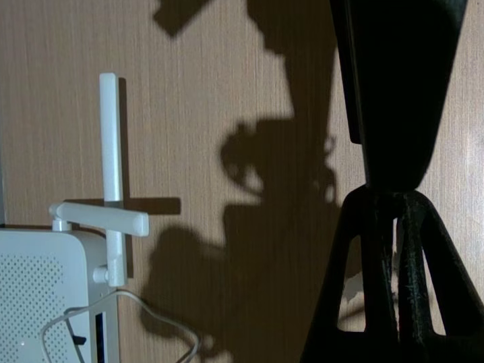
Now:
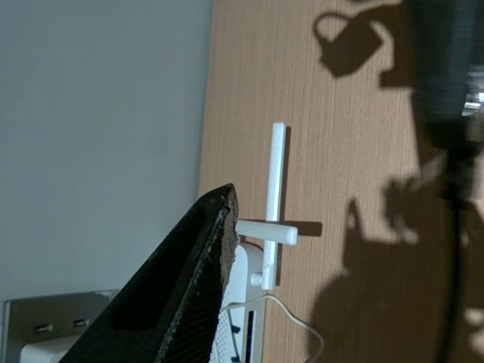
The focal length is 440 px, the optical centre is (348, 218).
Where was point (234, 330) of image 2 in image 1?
[78, 341]
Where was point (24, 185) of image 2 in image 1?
out of view
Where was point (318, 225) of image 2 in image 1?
[175, 200]
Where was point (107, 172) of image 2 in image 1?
out of view
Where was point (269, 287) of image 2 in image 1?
[120, 282]
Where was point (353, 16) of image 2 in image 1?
out of view
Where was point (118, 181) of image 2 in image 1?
out of view
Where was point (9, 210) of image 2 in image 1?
out of view
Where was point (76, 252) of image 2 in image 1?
out of view
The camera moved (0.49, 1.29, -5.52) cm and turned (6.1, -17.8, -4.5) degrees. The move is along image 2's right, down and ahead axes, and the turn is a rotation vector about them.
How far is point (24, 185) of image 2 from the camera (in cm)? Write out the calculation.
Same point in image 1: out of view, so can't triangulate
Depth ≈ 40.2 cm
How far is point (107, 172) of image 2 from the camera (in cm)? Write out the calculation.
Same point in image 1: out of view, so can't triangulate
Depth ≈ 46.7 cm
